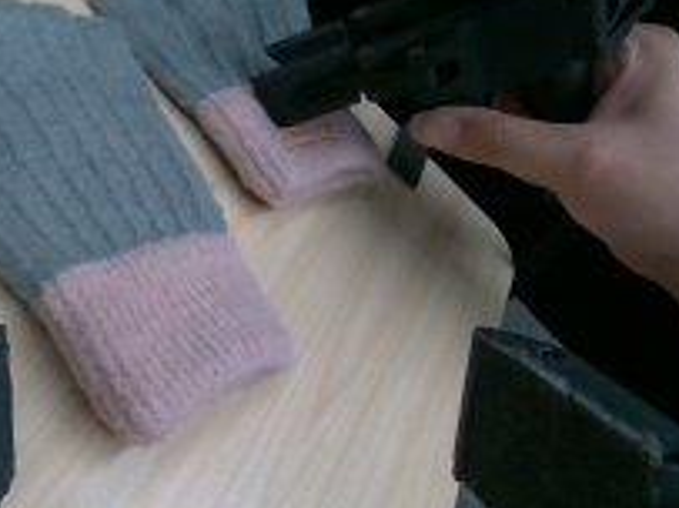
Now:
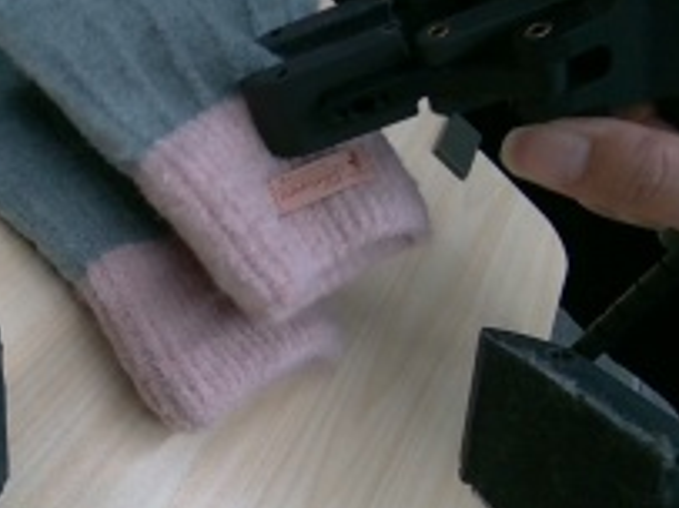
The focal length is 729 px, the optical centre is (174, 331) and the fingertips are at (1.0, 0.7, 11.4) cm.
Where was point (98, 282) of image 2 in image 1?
[52, 301]
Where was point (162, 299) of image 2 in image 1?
[115, 317]
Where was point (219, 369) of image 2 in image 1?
[170, 384]
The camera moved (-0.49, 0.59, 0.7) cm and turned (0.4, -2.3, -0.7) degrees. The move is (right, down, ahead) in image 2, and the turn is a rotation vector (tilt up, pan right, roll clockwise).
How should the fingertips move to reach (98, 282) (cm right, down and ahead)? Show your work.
Same point in image 1: (52, 301)
Lens distortion: small
With the camera's turn undone = (52, 301) rotated by (-0.4, 2.3, 0.7) degrees = (82, 305)
Parallax in y = 305 − 282 = 23 px
Pixels from centre = 305 − 331 = -26 px
Depth = (focal length × move down − pixels from centre × move ahead) ÷ parallax = (729 × 0.59 − (-26) × 0.7) ÷ 23 = (430.11 − (-18.2)) ÷ 23 = 448.31 ÷ 23 = 19.5 cm
Right of the camera = (x − centre x) × depth ÷ focal length = (98 − 174) × 19.5 ÷ 729 = -2.0 cm
Down from the camera = (y − centre y) × depth ÷ focal length = (282 − 331) × 19.5 ÷ 729 = -1.3 cm
Offset = (right, down, depth) − fingertips = (-2.0, -1.3, 19.5) − (1.0, 0.7, 11.4) = (-3.0, -2.0, 8.1) cm
Between the fingers? no
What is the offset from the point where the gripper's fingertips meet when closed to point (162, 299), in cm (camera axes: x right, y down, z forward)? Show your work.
Same point in image 1: (115, 317)
Lens distortion: small
With the camera's turn undone = (115, 317) rotated by (-0.4, 2.3, 0.7) degrees = (145, 322)
Parallax in y = 322 − 299 = 23 px
Pixels from centre = 322 − 331 = -9 px
Depth = (focal length × move down − pixels from centre × move ahead) ÷ parallax = (729 × 0.59 − (-9) × 0.7) ÷ 23 = (430.11 − (-6.3)) ÷ 23 = 436.41 ÷ 23 = 19.0 cm
Right of the camera = (x − centre x) × depth ÷ focal length = (162 − 174) × 19.0 ÷ 729 = -0.3 cm
Down from the camera = (y − centre y) × depth ÷ focal length = (299 − 331) × 19.0 ÷ 729 = -0.8 cm
Offset = (right, down, depth) − fingertips = (-0.3, -0.8, 19.0) − (1.0, 0.7, 11.4) = (-1.3, -1.5, 7.6) cm
Between the fingers? no
